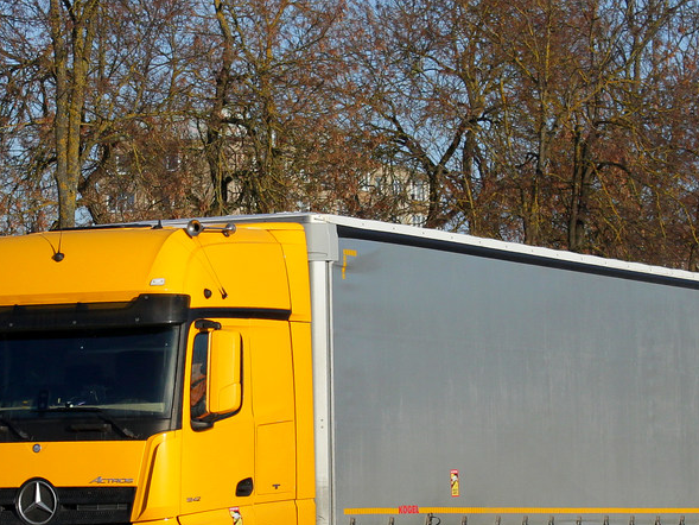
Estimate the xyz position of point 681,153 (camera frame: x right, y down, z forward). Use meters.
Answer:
(6.00, -1.96, 30.30)

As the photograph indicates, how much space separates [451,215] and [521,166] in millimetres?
1553

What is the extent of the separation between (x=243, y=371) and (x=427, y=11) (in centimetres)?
1764

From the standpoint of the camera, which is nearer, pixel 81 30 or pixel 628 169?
pixel 81 30

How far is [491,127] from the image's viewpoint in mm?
30177

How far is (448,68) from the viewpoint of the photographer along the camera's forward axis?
3006 centimetres

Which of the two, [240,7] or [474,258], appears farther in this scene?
[240,7]

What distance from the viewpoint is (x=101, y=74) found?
969 inches

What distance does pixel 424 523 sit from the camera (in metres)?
15.0

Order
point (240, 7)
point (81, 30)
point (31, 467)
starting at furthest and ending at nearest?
point (240, 7) → point (81, 30) → point (31, 467)

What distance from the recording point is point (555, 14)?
2866 cm

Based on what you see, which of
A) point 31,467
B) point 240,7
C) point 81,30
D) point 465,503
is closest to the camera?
point 31,467

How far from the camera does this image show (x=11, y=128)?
24.2 m

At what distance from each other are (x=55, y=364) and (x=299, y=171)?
14275 mm

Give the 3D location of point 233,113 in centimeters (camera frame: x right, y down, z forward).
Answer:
(-188, -241, 2692)

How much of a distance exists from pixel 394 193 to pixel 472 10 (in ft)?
11.5

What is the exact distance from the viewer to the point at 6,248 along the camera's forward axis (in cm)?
1377

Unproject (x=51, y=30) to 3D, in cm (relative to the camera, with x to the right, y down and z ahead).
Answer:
(-397, -309, 2208)

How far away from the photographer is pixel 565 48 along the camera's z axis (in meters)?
29.3

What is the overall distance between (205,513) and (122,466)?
78 cm

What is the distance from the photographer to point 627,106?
29.9m

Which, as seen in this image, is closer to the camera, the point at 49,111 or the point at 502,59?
the point at 49,111

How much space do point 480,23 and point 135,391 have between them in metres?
17.5
